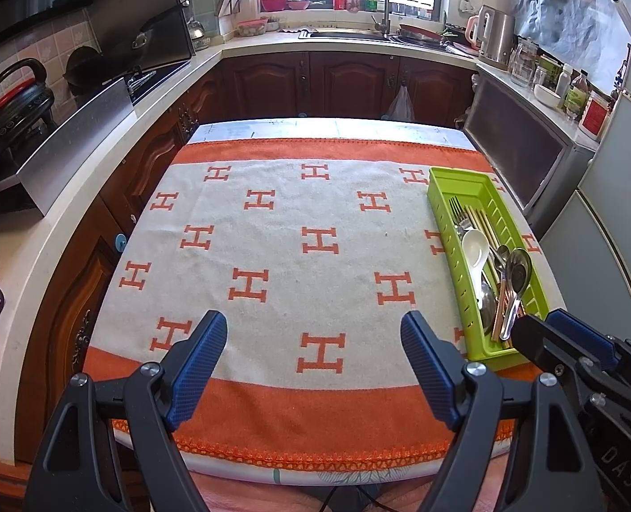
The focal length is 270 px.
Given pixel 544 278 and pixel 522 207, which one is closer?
pixel 544 278

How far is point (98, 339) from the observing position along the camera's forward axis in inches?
10.40

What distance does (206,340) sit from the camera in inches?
3.74

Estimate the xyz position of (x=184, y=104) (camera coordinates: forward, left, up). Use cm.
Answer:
(63.4, 37.7, 42.7)

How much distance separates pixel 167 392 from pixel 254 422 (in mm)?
204

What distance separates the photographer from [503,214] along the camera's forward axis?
346 millimetres

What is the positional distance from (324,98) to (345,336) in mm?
1021

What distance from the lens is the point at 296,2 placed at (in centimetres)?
100.3

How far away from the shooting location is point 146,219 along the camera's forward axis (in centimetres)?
38.8

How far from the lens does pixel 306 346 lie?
279mm

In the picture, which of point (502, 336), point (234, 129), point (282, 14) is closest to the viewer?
point (502, 336)

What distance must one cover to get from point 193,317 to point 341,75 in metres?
1.033

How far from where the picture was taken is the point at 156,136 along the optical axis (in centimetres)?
52.7

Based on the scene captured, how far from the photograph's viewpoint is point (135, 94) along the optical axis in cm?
53.1

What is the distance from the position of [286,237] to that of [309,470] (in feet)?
0.929

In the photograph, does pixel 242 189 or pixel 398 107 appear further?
pixel 398 107

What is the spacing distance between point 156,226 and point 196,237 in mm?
84

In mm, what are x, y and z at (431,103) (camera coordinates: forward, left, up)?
(992, -514, 661)

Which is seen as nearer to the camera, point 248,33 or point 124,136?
point 124,136

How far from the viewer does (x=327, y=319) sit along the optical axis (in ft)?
0.974

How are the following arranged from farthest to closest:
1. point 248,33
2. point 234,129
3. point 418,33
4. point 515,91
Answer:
point 248,33
point 418,33
point 515,91
point 234,129

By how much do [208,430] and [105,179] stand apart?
16.71 inches

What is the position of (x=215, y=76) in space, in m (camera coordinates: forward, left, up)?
(0.818, 0.380, 0.666)
